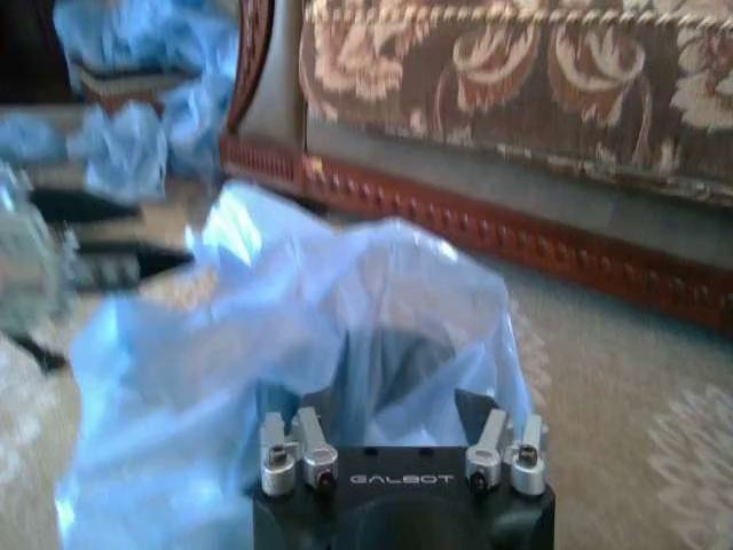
Next, the distance between the spot at pixel <206, 141> and the spot at pixel <583, 308>.
A: 3.613 metres
B: 1.087 metres
C: 2.421 metres
D: 1.622 metres
B
Would you say the spot at pixel <556, 205> is behind the spot at pixel <267, 154>, depth-wise, from the camera's view?
A: No
B: Yes
A
Distance of the spot at pixel <44, 169> from the lens?
A: 5.453 metres
B: 2.519 metres
C: 0.538 metres
D: 1.164 metres
D
Is the spot at pixel <583, 308> nearer the camera than the spot at pixel <632, 170>, or is it the reverse?
A: the spot at pixel <632, 170>
B: the spot at pixel <583, 308>
A
At what distance from the camera does the spot at pixel <576, 314> appear?
A: 0.818 metres
B: 0.330 metres
C: 0.519 metres
D: 0.209 metres
A
Camera-to-spot at pixel <206, 141> range?
A: 0.723 metres
B: 1.131 metres
C: 0.462 metres
B
